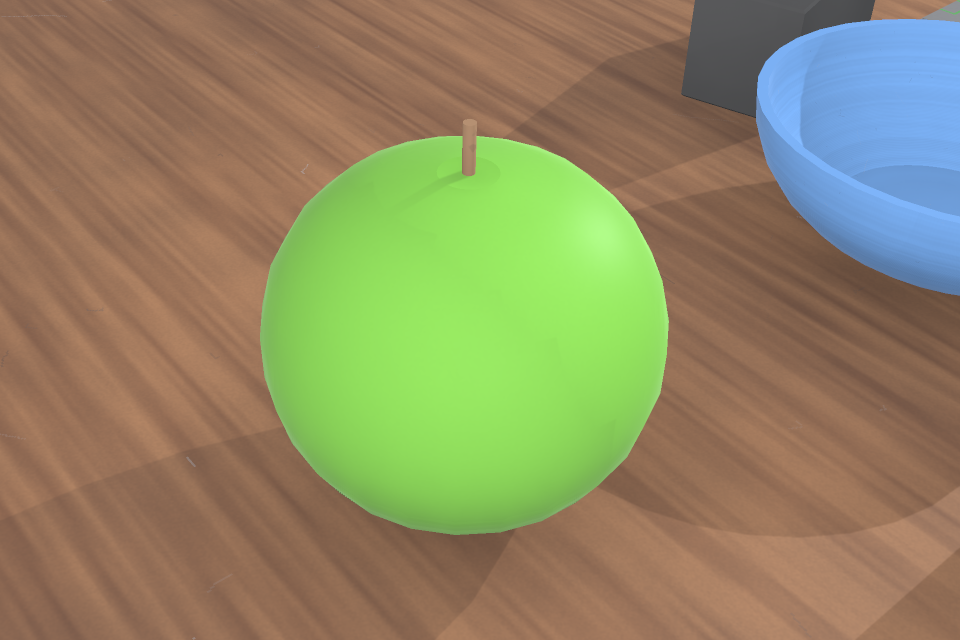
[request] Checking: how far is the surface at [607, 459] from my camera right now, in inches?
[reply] 8.5 inches
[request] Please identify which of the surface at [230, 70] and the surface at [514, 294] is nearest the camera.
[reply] the surface at [514, 294]
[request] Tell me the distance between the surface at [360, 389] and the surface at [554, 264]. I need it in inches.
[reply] 1.6 inches
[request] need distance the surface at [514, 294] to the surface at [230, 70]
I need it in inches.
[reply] 9.4 inches
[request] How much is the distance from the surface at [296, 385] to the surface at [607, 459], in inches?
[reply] 2.3 inches
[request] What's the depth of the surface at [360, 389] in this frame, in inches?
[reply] 7.9 inches
